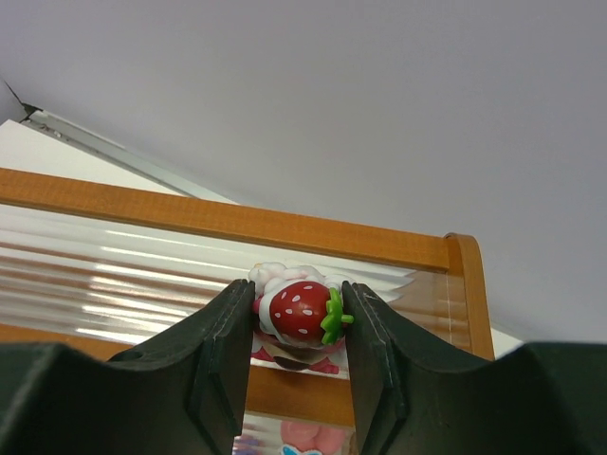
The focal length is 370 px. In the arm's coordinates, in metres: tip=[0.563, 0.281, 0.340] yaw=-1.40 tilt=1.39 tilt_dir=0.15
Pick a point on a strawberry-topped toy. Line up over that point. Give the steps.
Strawberry-topped toy: at (299, 311)
Spot straight below the gripper: (294, 273)
Offset right in the picture ≈ 0.000 m
Offset up in the picture ≈ -0.023 m
Picture right, in the arm's axes = (cos(yaw), sin(yaw)) = (cos(-1.40), sin(-1.40)) = (0.170, -0.985)
Picture up, in the arm's axes = (-sin(yaw), cos(yaw)) = (0.985, 0.170)
Move = offset right × picture right + offset up × picture up = 0.000 × (0.170, -0.985) + (-0.023) × (0.985, 0.170) = (-0.023, -0.004) m
Target = tip + move = (0.563, 0.281) + (-0.023, -0.004) = (0.540, 0.277) m
Distance to move = √((-0.023)² + (-0.004)²) = 0.023 m
Lined up before the move (within 0.02 m)? 0.023 ≥ 0.02, so no
